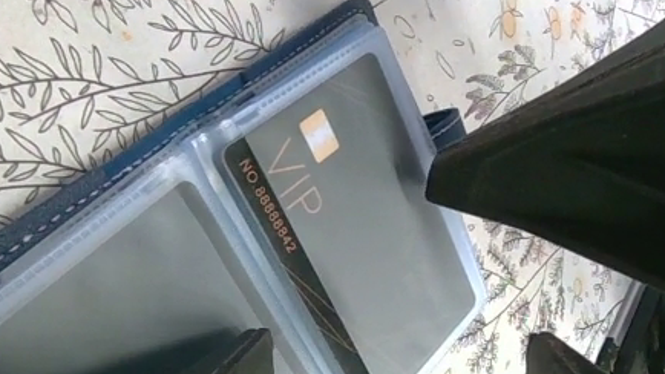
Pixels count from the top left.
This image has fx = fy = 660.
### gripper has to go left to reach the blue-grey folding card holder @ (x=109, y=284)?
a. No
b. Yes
b

